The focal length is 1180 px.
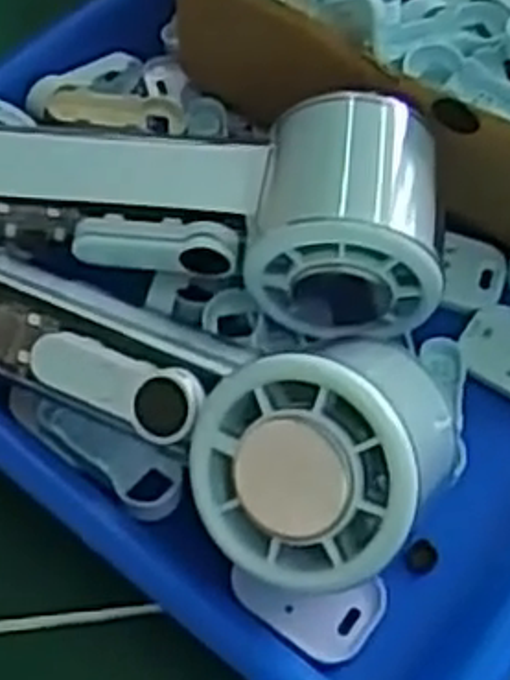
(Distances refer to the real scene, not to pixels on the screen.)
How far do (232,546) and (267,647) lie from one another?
3.0cm

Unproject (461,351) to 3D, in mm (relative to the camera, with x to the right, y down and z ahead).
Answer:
(65, 3, 377)

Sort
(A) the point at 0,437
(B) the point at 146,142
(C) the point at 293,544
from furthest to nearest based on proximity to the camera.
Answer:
(B) the point at 146,142
(A) the point at 0,437
(C) the point at 293,544

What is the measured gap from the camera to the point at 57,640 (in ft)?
1.083

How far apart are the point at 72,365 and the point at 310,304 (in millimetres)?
77

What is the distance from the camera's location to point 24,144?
1.240ft

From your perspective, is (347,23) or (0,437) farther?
(347,23)

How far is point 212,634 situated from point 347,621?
0.043 metres

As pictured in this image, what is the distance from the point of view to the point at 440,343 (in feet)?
1.235

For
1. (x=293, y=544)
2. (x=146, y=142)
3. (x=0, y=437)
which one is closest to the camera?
(x=293, y=544)

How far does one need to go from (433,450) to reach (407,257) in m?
0.056

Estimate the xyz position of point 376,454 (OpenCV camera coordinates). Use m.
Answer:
(0.029, 0.027, 0.287)

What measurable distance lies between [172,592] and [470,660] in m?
0.076

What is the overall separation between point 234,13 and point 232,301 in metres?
0.095

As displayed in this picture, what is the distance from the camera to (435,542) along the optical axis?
1.131ft

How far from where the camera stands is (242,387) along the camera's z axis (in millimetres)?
298

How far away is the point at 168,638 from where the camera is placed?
0.332 meters

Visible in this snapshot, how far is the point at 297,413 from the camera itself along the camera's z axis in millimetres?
292

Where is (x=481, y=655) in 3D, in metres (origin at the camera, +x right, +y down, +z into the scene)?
(0.056, 0.077, 0.306)

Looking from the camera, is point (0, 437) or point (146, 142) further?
point (146, 142)

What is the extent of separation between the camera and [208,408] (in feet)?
1.000

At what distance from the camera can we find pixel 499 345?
0.381 m
